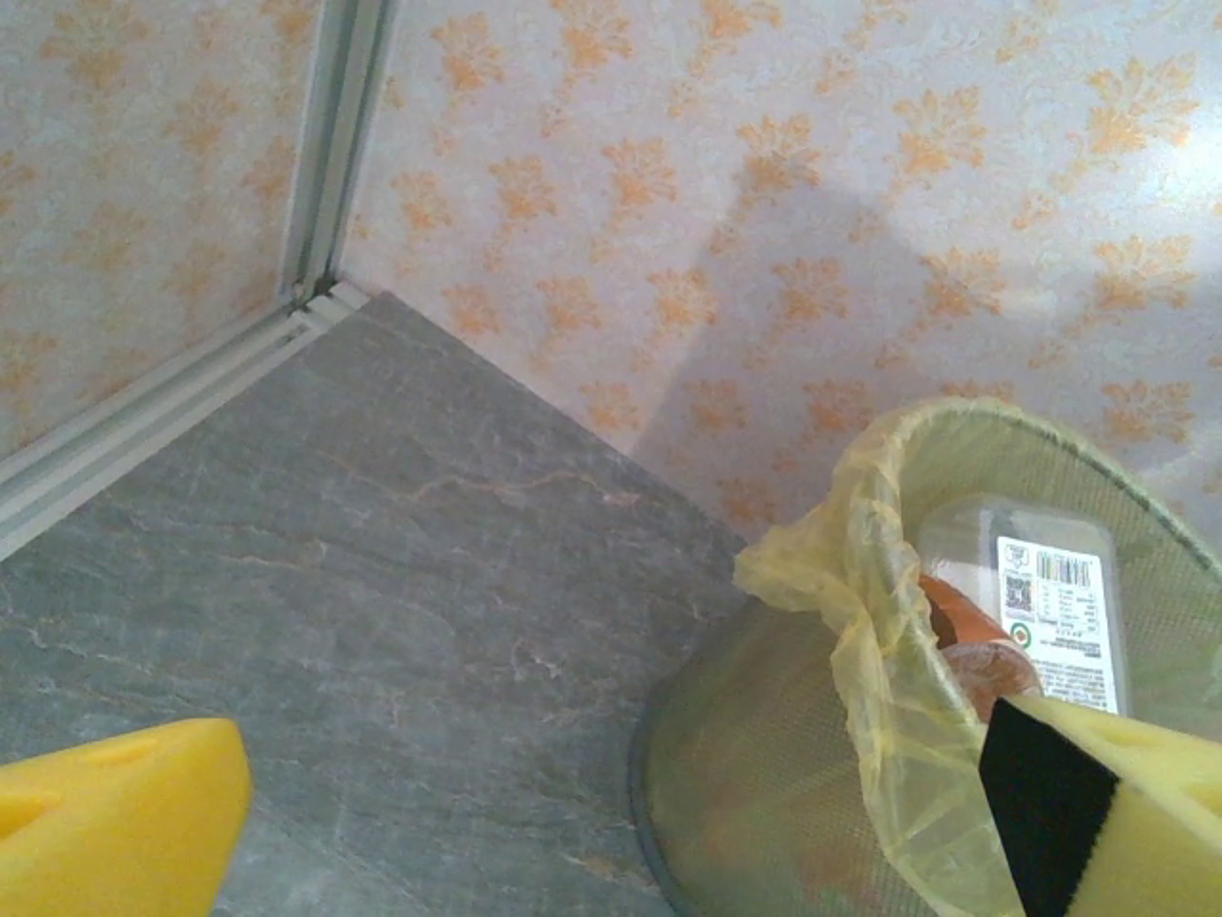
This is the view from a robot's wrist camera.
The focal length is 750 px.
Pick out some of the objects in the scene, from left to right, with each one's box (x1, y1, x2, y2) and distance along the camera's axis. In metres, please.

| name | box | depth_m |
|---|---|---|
| mesh trash can | [632, 399, 1222, 917] | 0.332 |
| yellow plastic trash bag | [735, 399, 1222, 917] | 0.256 |
| clear plastic container | [916, 495, 1128, 714] | 0.371 |
| brown plastic wrapper | [920, 575, 1043, 722] | 0.289 |

